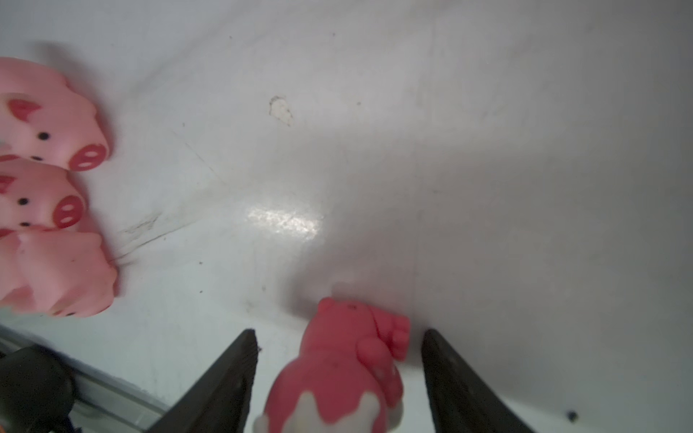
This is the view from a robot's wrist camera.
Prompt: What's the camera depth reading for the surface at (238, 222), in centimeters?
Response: 10.6 centimeters.

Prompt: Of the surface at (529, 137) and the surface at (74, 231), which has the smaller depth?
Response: The surface at (529, 137).

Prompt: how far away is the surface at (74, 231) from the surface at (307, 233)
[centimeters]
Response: 12.5 centimeters.

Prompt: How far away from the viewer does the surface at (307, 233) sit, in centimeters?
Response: 9.9 centimeters.

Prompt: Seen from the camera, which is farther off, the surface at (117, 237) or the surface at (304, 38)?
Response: The surface at (117, 237).

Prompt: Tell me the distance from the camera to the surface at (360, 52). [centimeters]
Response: 7.7 centimeters.

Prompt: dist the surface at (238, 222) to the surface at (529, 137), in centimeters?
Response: 10.9 centimeters.

